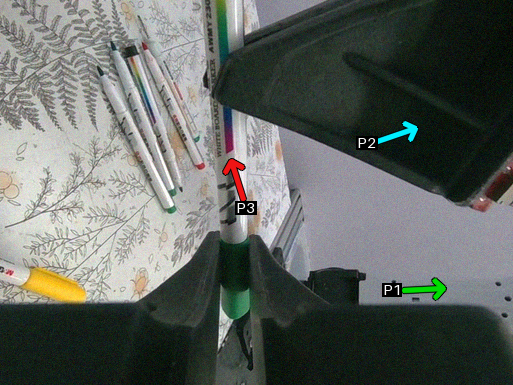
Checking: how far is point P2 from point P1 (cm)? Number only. 37.4
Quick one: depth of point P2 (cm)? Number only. 10.7
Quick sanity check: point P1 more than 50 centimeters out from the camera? Nope
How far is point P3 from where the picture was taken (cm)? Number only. 10.8
